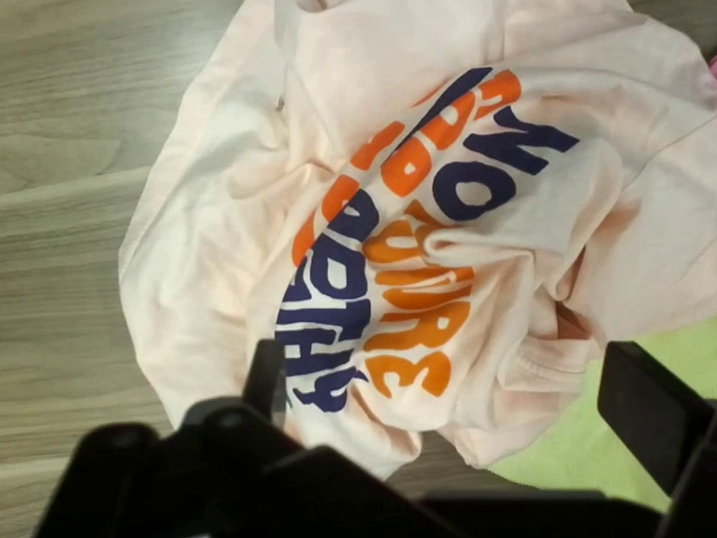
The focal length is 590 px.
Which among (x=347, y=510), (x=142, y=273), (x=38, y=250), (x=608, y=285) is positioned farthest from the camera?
(x=38, y=250)

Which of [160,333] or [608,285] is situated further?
[160,333]

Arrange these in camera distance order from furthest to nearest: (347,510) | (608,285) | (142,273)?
(142,273) → (608,285) → (347,510)

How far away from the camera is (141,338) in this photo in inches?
12.95

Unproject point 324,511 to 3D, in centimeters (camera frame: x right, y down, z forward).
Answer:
(-0.5, 3.4, 8.3)

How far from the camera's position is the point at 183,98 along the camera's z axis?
0.32m

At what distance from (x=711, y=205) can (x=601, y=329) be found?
0.07 meters

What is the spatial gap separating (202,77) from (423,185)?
0.15m

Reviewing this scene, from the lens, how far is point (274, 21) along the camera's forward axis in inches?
11.35

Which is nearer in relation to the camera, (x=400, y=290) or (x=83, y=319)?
(x=400, y=290)

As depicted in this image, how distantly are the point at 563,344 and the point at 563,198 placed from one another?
0.247 ft

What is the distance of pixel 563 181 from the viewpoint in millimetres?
239

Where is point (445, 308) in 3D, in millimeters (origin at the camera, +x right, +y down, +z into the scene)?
(35, 16, 243)

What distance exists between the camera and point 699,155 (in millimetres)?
276

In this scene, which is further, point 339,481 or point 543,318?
point 543,318

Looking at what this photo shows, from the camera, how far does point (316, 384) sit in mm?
260

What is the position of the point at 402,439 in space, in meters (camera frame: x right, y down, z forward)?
(0.021, 0.082, 0.285)

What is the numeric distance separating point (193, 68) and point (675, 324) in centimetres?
28.0

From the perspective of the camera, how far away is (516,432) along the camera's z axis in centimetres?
27.3

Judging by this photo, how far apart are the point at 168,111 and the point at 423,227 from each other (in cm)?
17.6

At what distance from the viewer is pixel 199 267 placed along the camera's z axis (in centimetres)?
32.3

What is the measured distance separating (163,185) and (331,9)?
0.455ft

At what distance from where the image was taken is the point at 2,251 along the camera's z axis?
351mm
